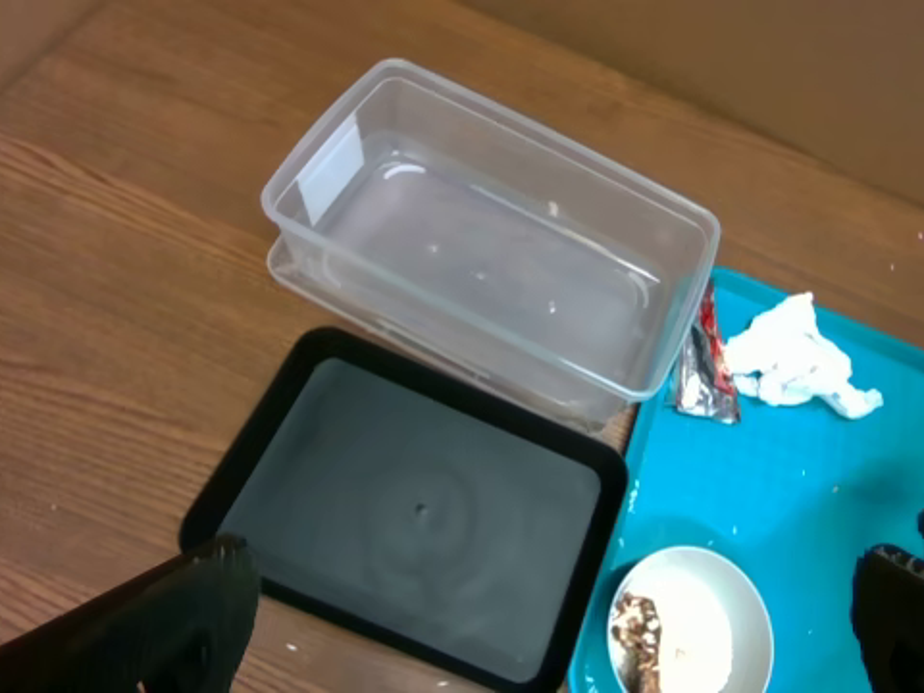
Operator: In the tool frame, what is the left/right and up/down move toward the cream bowl located at (690, 616)? Don't guess: give 'none' if it isn't shown.
Robot: Right: 9.8 cm; down: 31.0 cm.
Operator: How far is the black tray located at (405, 509) from where the fingertips are? Don't guess: give 'none' if it isn't shown.
Robot: 39.7 cm.
